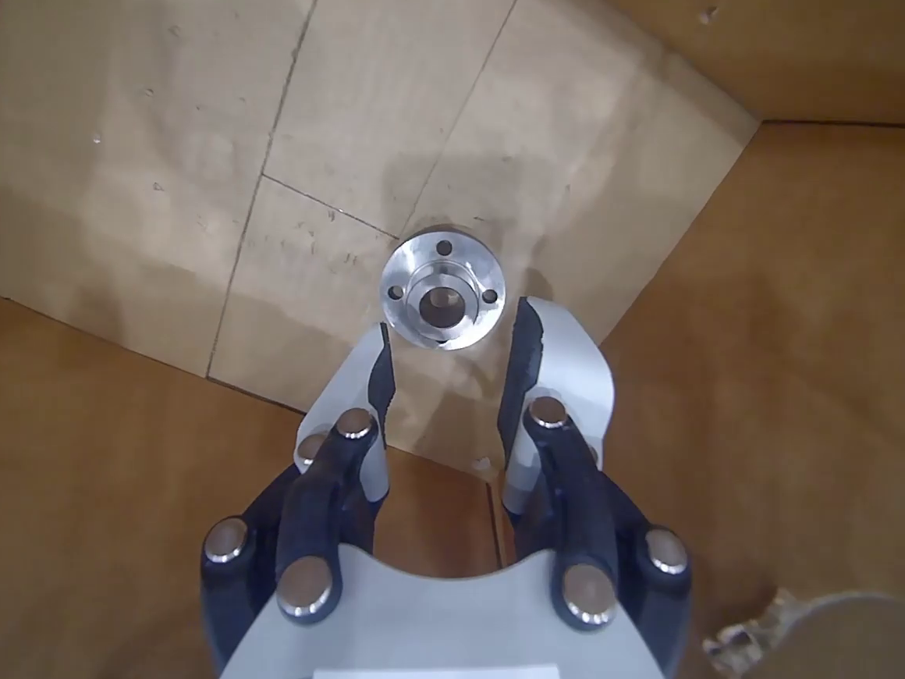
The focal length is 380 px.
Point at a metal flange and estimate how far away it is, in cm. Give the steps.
Location: (442, 295)
Edge pixels: (398, 246), (486, 334)
Span in pixels = √((486 − 398)² + (334 − 246)²) = 124 px
Real span ≈ 5.3 cm
Distance = focal length × real span / span in pixels = 380 × 5.3 / 124 = 16.2 cm
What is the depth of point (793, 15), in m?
0.081
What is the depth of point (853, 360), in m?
0.088
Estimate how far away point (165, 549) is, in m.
0.132
